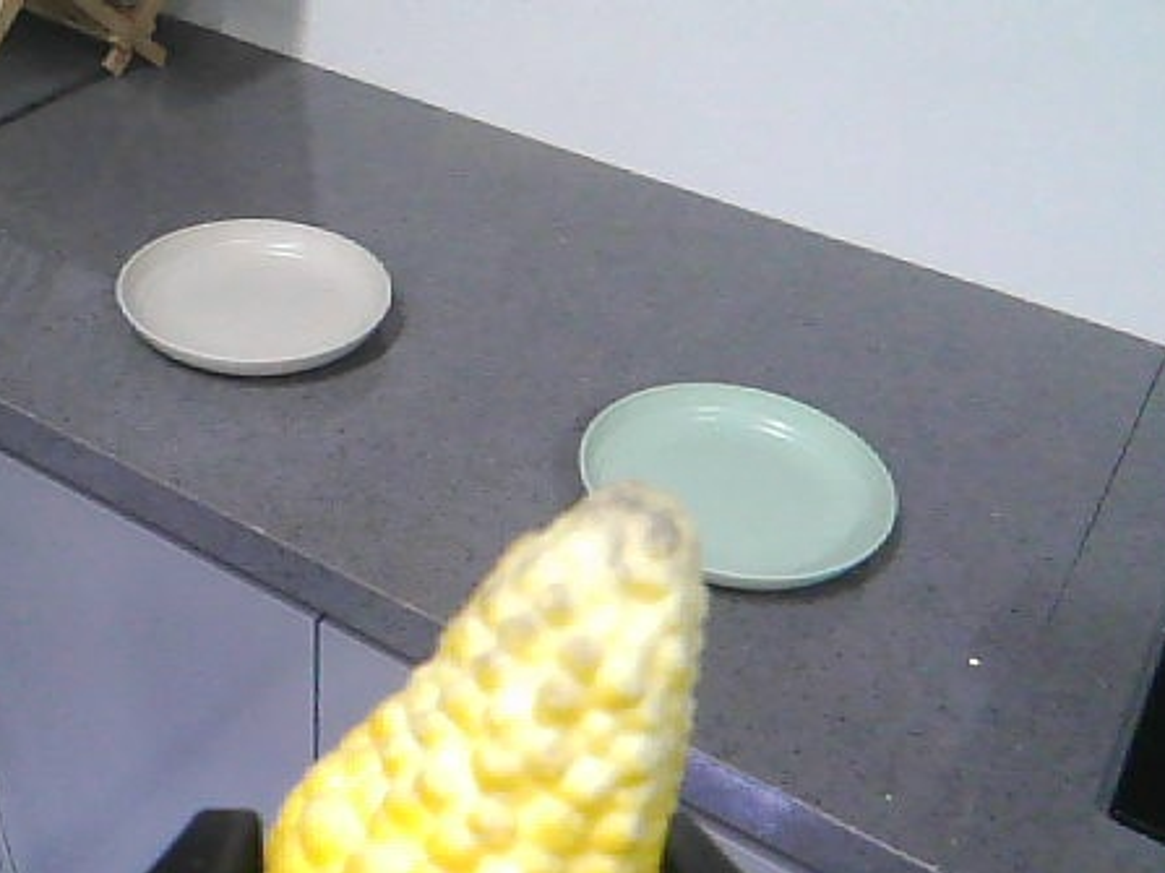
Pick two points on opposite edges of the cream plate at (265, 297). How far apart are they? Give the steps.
Actual size ~ 19.6 cm
Opposite edges: (118, 297), (389, 297)
Size in the image = 389 - 118 = 271 px
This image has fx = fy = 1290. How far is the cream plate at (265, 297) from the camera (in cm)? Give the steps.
Depth = focal length * actual size / size in the image = 1290 * 19.6 / 271 = 93.3 cm
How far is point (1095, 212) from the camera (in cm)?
100.4
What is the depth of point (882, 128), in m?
1.058
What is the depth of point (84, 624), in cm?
100.6
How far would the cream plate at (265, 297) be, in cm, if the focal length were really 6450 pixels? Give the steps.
Depth = focal length * actual size / size in the image = 6450 * 19.6 / 271 = 466.5 cm
